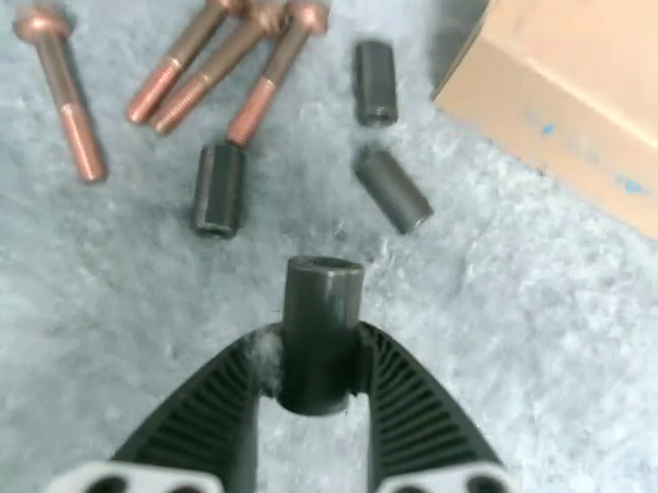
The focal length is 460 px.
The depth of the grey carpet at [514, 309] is 0.202 m.
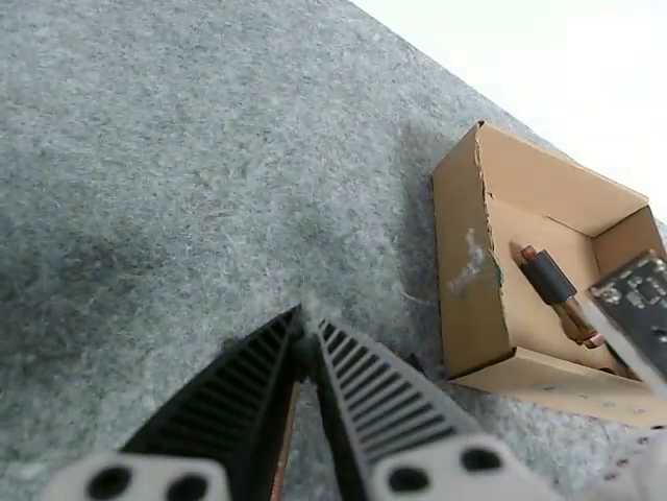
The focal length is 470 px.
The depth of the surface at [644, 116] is 0.384 m.
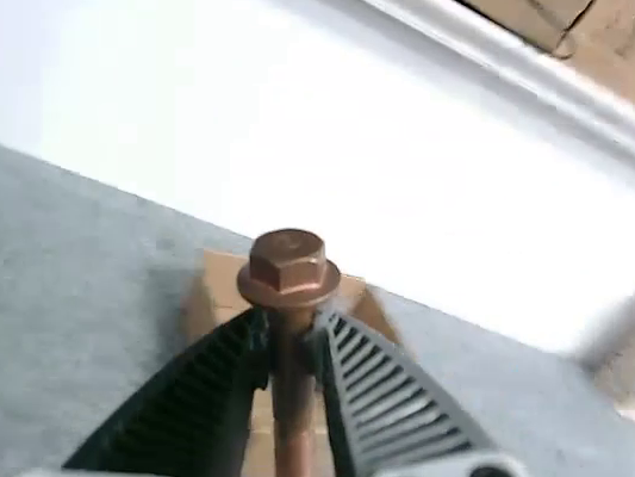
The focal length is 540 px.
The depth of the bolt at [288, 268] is 0.102 m.
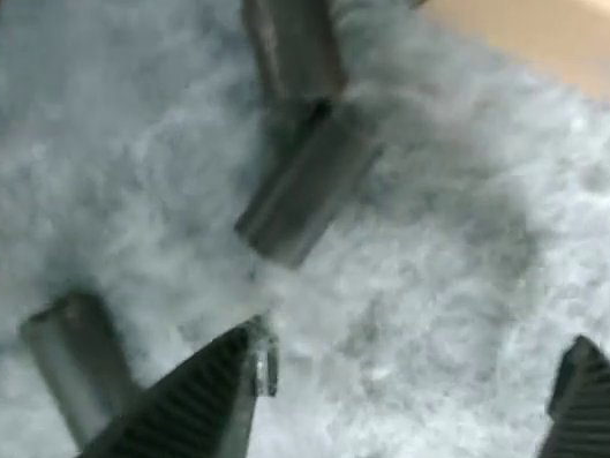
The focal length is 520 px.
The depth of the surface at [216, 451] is 0.087 m.
